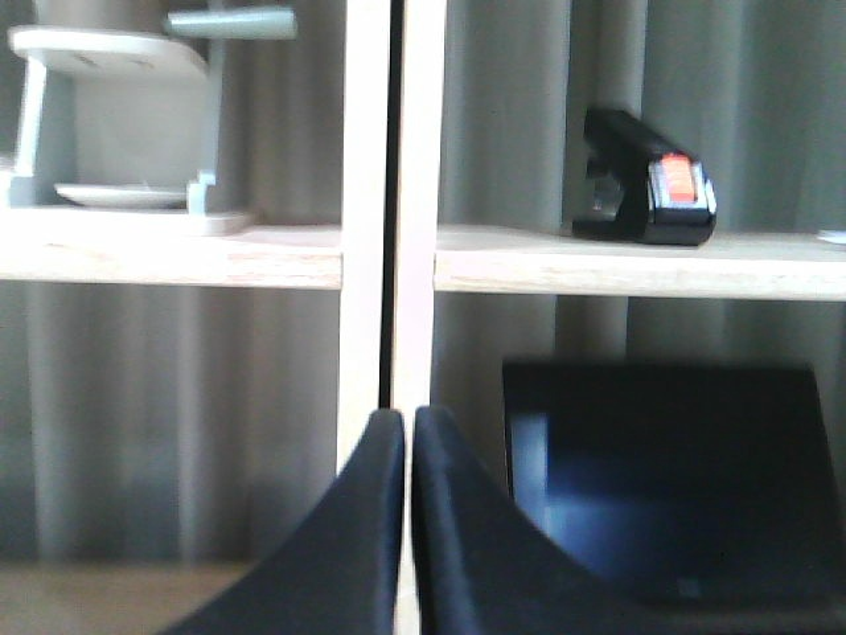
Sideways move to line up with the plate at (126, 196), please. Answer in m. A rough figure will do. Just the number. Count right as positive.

-0.16

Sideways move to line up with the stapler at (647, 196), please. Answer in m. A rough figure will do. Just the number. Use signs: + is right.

+0.14

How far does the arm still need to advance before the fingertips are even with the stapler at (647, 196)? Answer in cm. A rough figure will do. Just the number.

26

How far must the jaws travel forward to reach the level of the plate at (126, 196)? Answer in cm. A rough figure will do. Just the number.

28

